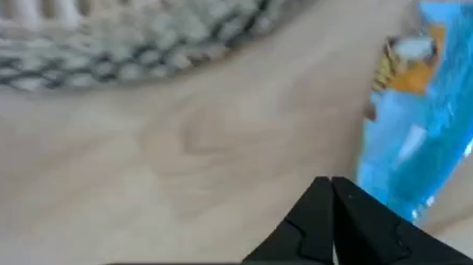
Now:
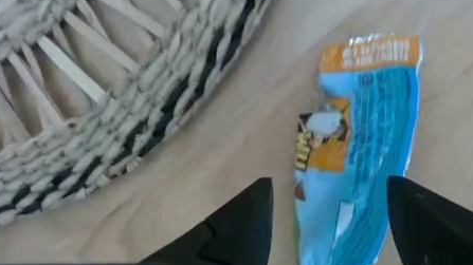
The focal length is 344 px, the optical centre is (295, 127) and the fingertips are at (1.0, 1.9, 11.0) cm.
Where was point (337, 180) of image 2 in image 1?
[415, 103]
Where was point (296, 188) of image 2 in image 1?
[367, 109]
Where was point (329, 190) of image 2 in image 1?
[404, 112]
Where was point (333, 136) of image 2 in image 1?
[421, 62]
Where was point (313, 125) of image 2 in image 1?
[401, 50]
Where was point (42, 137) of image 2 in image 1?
[132, 8]
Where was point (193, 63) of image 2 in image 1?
out of view
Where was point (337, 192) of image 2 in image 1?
[412, 114]
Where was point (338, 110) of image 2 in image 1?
[431, 37]
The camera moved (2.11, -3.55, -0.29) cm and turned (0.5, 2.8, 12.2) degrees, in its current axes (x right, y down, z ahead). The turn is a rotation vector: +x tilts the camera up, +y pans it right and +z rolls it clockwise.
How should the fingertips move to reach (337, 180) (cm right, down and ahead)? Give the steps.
In image 1: (415, 103)
Lens distortion: small
Without the rotation = (415, 103) rotated by (-0.5, -2.8, -12.2) degrees = (389, 84)
Disparity in y = 84 − 180 = -96 px
Pixels from centre = 84 − 127 = -43 px
Depth = (focal length × move down − pixels from centre × move ahead) / disparity = (344 × (-3.55) − (-43) × (-0.29)) / (-96) = (-1221.2 − 12.47) / (-96) = -1233.67 / (-96) = 12.9 cm
Right of the camera = (x − centre x) × depth / focal length = (337 − 295) × 12.9 / 344 = 1.6 cm
Down from the camera = (y − centre y) × depth / focal length = (180 − 127) × 12.9 / 344 = 2.0 cm
From the fingertips = (right, down, depth) − fingertips = (1.6, 2.0, 12.9) − (1.0, 1.9, 11.0) = (0.6, 0.1, 1.9) cm
Would the fingertips close on that exact spot? no
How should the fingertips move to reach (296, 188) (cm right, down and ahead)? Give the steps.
In image 1: (367, 109)
Lens distortion: small
Without the rotation = (367, 109) rotated by (-0.5, -2.8, -12.2) degrees = (345, 99)
Disparity in y = 99 − 188 = -89 px
Pixels from centre = 99 − 127 = -28 px
Depth = (focal length × move down − pixels from centre × move ahead) / disparity = (344 × (-3.55) − (-28) × (-0.29)) / (-89) = (-1221.2 − 8.12) / (-89) = -1229.32 / (-89) = 13.8 cm
Right of the camera = (x − centre x) × depth / focal length = (296 − 295) × 13.8 / 344 = 0.0 cm
Down from the camera = (y − centre y) × depth / focal length = (188 − 127) × 13.8 / 344 = 2.4 cm
From the fingertips = (right, down, depth) − fingertips = (0.0, 2.4, 13.8) − (1.0, 1.9, 11.0) = (-1.0, 0.5, 2.8) cm
Would the fingertips close on that exact spot? no
